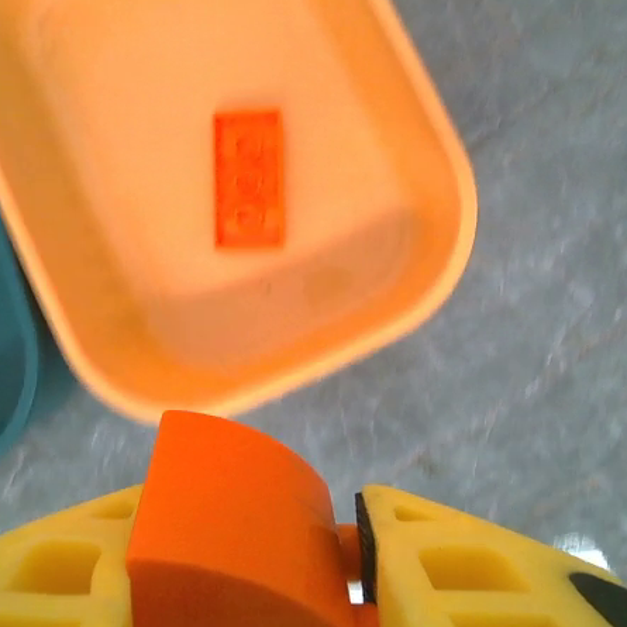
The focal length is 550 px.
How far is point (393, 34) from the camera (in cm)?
19.6
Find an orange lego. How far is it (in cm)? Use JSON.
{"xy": [226, 513], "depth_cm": 7.3}
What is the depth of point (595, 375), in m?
0.24
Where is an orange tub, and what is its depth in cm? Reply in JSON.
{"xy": [447, 182], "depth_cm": 20.3}
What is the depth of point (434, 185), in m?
0.22
